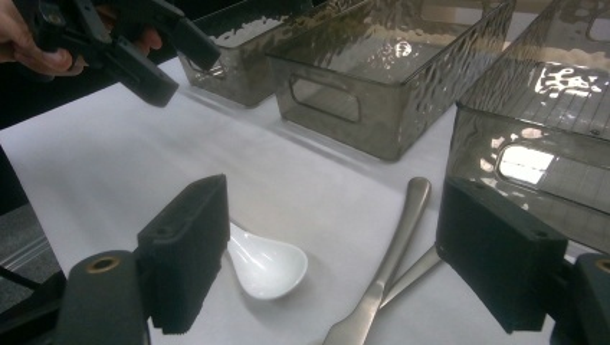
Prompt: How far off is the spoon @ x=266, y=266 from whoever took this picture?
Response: 22.0 centimetres, roughly.

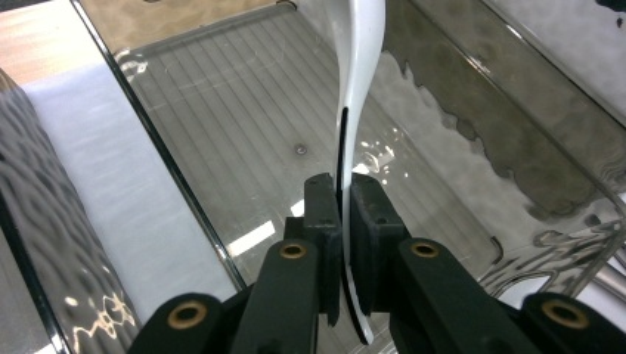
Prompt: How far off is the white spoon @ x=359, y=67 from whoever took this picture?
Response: 9.4 centimetres, roughly.

